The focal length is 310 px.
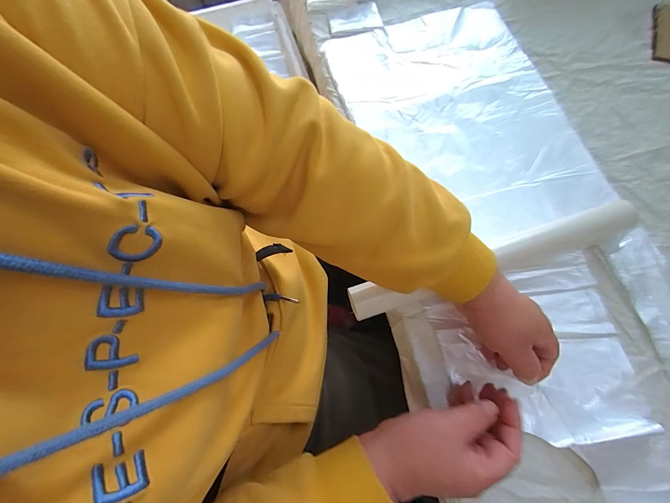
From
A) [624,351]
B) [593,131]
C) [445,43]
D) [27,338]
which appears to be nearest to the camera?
[27,338]

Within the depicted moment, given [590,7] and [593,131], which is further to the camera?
[590,7]

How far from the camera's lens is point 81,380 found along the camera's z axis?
0.505ft

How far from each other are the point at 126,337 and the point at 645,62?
0.76m

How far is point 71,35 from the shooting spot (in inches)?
5.32

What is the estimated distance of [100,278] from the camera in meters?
0.14

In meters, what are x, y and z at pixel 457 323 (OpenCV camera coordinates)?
(0.144, 0.085, 0.361)

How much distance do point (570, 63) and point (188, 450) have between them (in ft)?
2.26

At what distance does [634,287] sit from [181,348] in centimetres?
48.8

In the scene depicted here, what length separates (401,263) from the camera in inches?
10.24

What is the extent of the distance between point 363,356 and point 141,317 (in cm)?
34.6

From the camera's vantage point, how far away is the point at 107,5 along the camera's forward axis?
0.15 m

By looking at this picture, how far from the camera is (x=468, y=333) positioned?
1.174 ft

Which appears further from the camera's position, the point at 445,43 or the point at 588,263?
the point at 445,43

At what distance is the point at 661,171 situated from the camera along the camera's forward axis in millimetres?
425

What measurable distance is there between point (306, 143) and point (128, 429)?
0.20m

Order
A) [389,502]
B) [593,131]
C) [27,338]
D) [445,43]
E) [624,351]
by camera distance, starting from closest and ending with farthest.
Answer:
1. [27,338]
2. [389,502]
3. [624,351]
4. [593,131]
5. [445,43]

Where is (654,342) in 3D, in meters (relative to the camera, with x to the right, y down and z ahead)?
(0.365, 0.104, 0.351)

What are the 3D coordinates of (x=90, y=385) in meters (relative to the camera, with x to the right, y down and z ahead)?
(-0.124, 0.068, 0.157)

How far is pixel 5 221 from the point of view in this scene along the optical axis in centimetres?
11.6

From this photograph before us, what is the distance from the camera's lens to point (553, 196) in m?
0.41

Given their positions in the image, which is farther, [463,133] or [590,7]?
[590,7]

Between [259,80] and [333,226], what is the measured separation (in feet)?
0.38
